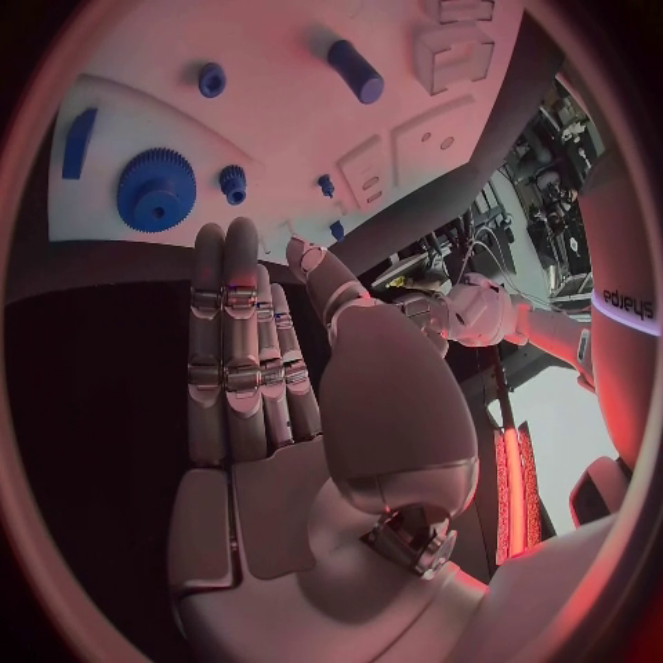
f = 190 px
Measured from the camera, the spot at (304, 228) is 0.26 m away.
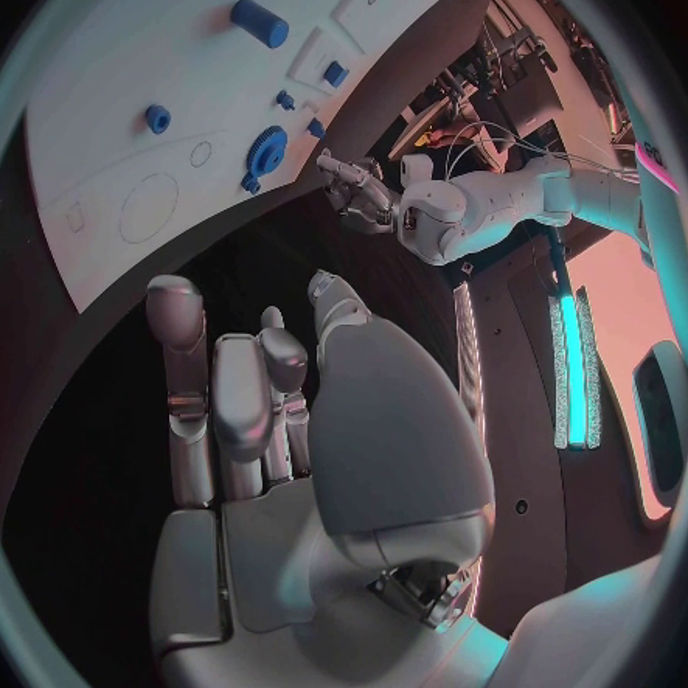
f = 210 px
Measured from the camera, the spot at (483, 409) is 1.38 m away.
